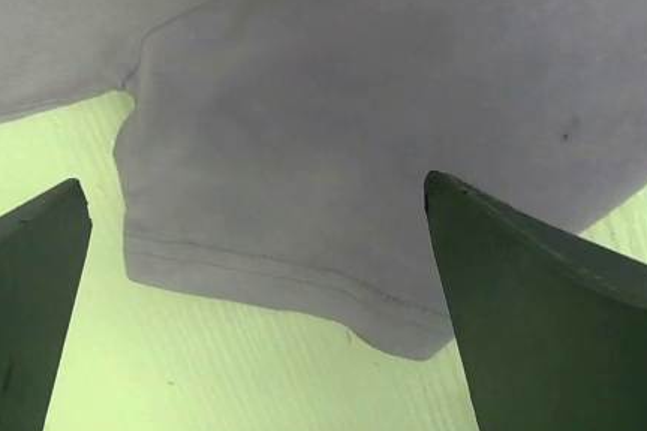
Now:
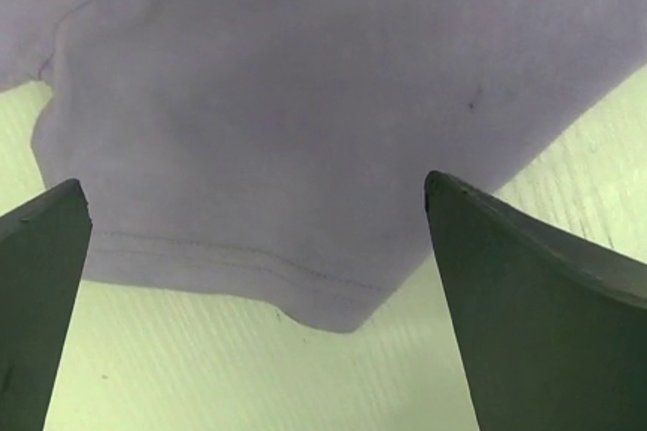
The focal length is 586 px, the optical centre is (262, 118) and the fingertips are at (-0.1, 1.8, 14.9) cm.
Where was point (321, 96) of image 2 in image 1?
[405, 119]
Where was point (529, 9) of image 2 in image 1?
[634, 39]
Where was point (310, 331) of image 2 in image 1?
[382, 355]
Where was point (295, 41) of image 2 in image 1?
[381, 61]
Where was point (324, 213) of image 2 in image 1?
[402, 237]
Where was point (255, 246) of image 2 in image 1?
[329, 265]
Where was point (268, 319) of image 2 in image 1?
[339, 339]
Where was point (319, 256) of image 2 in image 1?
[395, 280]
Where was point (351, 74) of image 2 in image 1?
[438, 97]
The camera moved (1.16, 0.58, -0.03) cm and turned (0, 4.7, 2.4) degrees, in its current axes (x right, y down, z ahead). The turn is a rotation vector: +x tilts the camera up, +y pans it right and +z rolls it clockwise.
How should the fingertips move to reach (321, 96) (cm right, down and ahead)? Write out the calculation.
Same point in image 1: (405, 119)
Lens distortion: small
Without the rotation = (405, 119) rotated by (0, -4.7, -2.4) degrees = (355, 114)
Parallax in x = 355 - 321 = 34 px
Pixels from centre = 355 - 262 = 93 px
Depth = (focal length * move right - pixels from centre * move ahead) / parallax = (586 * 1.16 - 93 * (-0.03)) / 34 = (679.76 - (-2.79)) / 34 = 682.55 / 34 = 20.1 cm
Right of the camera = (x - centre x) * depth / focal length = (321 - 262) * 20.1 / 586 = 2.0 cm
Down from the camera = (y - centre y) * depth / focal length = (96 - 118) * 20.1 / 586 = -0.8 cm
From the fingertips = (right, down, depth) - fingertips = (2.0, -0.8, 20.1) - (-0.1, 1.8, 14.9) = (2.1, -2.6, 5.2) cm
Between the fingers? no
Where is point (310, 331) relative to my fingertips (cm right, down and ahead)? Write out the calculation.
Same point in image 1: (382, 355)
Lens distortion: small
Without the rotation = (382, 355) rotated by (0, -4.7, -2.4) degrees = (342, 348)
Parallax in x = 342 - 310 = 32 px
Pixels from centre = 342 - 262 = 80 px
Depth = (focal length * move right - pixels from centre * move ahead) / parallax = (586 * 1.16 - 80 * (-0.03)) / 32 = (679.76 - (-2.4)) / 32 = 682.16 / 32 = 21.3 cm
Right of the camera = (x - centre x) * depth / focal length = (310 - 262) * 21.3 / 586 = 1.7 cm
Down from the camera = (y - centre y) * depth / focal length = (331 - 118) * 21.3 / 586 = 7.7 cm
From the fingertips = (right, down, depth) - fingertips = (1.7, 7.7, 21.3) - (-0.1, 1.8, 14.9) = (1.8, 5.9, 6.4) cm
Between the fingers? no
